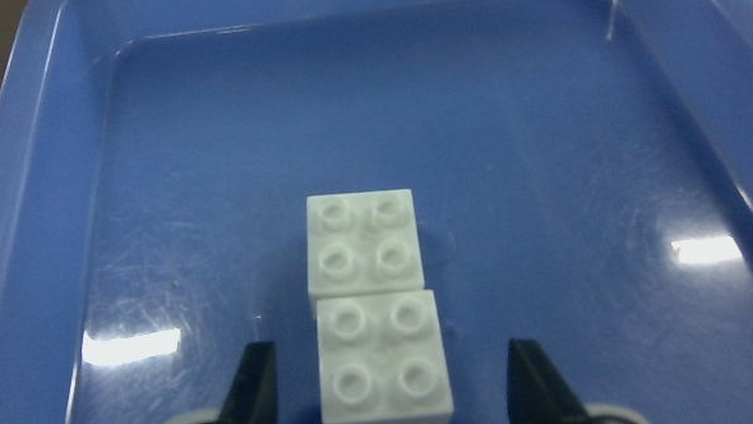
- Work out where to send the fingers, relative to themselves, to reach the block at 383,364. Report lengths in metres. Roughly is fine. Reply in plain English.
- Move 0.00m left, 0.01m up and 0.01m back.
